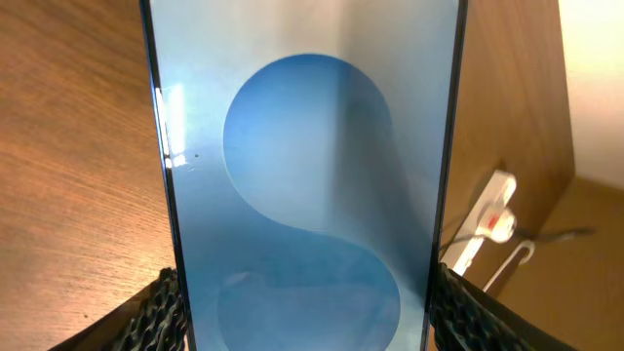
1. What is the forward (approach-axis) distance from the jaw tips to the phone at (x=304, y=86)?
Roughly 0.9 centimeters ahead of the tips.
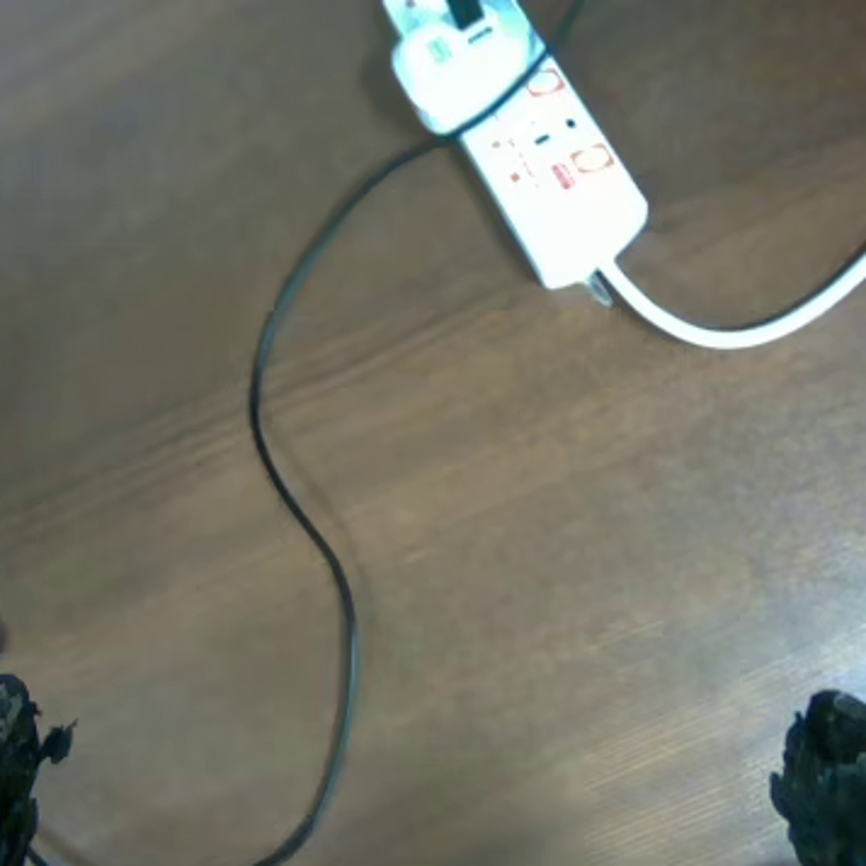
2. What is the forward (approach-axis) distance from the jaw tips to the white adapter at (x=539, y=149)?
Roughly 37.5 centimeters ahead of the tips.
